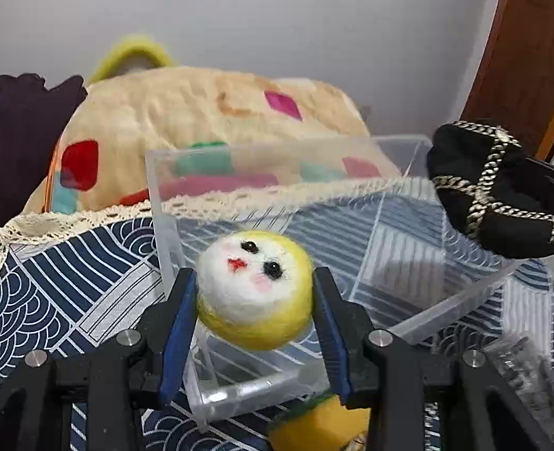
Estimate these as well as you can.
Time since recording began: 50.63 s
**Question:** Which is closer to the camera if you compare the blue patterned cloth seen at (56, 292) and the yellow soft toy seen at (255, 302)?
**Answer:** The yellow soft toy

**Question:** Please identify which of the spot at pixel (217, 349) and the point seen at (497, 193) is nearest the camera.
**Answer:** The point seen at (497, 193)

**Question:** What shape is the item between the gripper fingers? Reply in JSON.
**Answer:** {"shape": "round"}

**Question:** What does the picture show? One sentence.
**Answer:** A black two-fingered gripper holds a yellow and white fuzzy ball with a face in front of a clear plastic bin on a blue patterned cloth.

**Question:** Give the depth of the spot at pixel (443, 105) relative to the camera. [centimetres] Roughly is fine. Say it as you would aloud.
**Answer:** Two hundred three centimetres

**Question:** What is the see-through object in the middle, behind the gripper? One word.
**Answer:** Bin

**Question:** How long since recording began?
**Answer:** 50.63 s

